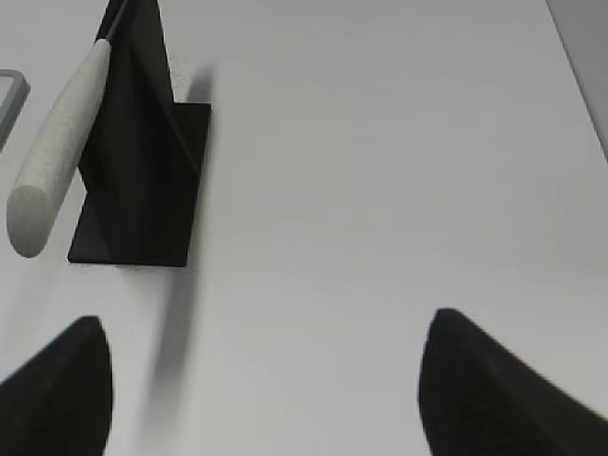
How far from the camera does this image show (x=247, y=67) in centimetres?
52.6

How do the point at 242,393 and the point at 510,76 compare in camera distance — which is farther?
the point at 510,76

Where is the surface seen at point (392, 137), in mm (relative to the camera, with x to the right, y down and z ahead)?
(68, -70, 483)

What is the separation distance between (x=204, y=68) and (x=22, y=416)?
1.555ft

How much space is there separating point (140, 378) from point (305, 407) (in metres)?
0.098

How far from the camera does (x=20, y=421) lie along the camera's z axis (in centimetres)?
8.0

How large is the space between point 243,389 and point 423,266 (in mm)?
145

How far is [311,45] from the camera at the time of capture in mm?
546

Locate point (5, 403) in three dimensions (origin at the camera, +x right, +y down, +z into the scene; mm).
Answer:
(-41, 24, 84)

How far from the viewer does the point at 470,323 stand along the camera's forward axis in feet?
0.375

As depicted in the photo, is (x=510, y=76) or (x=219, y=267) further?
(x=510, y=76)

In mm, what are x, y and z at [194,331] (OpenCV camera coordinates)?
(-67, 64, 377)

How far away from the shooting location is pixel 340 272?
0.407 m

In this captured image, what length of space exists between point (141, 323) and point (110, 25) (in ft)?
0.580

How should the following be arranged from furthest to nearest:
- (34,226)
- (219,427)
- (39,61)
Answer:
(39,61) → (219,427) → (34,226)

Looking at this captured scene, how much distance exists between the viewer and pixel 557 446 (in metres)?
0.076

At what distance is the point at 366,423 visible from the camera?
349 mm

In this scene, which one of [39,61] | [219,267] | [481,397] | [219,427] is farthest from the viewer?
[39,61]

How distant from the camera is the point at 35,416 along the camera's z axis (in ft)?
0.274

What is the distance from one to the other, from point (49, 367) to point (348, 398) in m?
0.282

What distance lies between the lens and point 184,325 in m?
0.380

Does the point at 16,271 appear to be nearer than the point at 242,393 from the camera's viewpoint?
No

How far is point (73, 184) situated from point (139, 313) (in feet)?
0.400
